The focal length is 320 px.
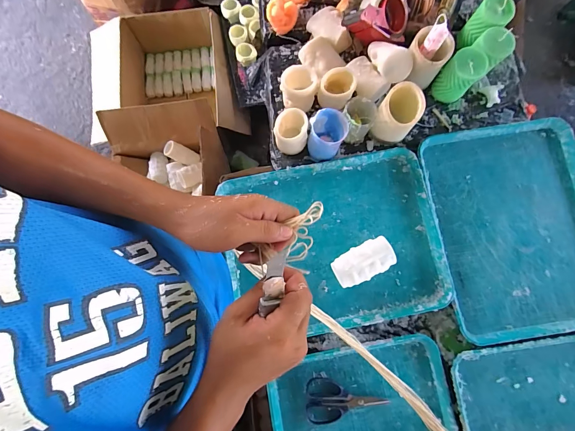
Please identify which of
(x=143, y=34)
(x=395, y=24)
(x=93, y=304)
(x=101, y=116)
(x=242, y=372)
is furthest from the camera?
(x=143, y=34)

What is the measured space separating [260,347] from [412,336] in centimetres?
46.4

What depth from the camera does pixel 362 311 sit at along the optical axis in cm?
64.6

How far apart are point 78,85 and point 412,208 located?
1.555 meters

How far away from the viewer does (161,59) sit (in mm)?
1417

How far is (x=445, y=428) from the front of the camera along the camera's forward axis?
595mm

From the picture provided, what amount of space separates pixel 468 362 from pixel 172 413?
1.880 feet

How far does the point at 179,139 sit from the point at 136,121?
0.491 feet

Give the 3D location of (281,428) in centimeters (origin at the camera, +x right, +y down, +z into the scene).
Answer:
(-1.1, 39.8, 59.6)

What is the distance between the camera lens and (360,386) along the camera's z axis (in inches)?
24.61

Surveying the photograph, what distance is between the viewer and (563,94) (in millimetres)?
1528

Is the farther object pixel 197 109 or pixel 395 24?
pixel 197 109

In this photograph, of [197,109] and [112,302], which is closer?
[112,302]

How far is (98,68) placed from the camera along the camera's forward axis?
55.96 inches

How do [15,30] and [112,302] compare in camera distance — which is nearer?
[112,302]

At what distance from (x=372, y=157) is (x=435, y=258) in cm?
24.9

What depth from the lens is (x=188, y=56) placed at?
1.417m

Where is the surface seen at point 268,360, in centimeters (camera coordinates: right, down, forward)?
(-1.7, 13.0, 28.5)

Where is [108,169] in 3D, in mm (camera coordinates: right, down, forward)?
(-182, -47, 323)

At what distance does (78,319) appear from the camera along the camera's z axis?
24.7 centimetres

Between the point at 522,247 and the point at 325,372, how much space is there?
1.583 feet

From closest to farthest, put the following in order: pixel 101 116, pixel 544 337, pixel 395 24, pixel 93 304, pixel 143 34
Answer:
pixel 93 304 < pixel 544 337 < pixel 395 24 < pixel 101 116 < pixel 143 34

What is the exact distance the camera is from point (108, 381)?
0.261 meters
